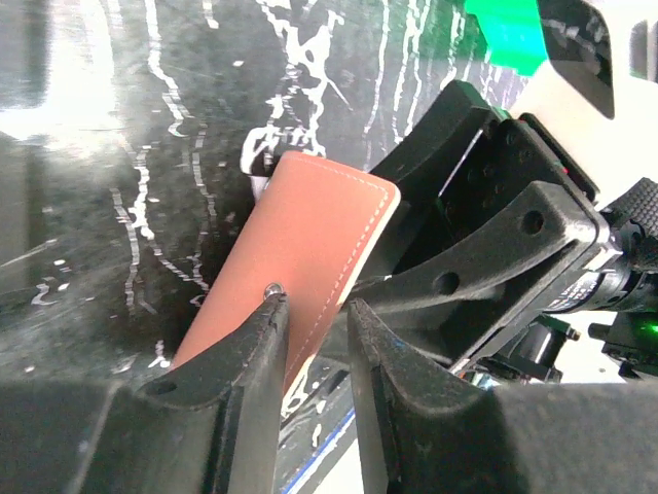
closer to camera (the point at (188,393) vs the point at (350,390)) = the point at (188,393)
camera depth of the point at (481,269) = 14.5 centimetres
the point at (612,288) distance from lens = 19.2 centimetres
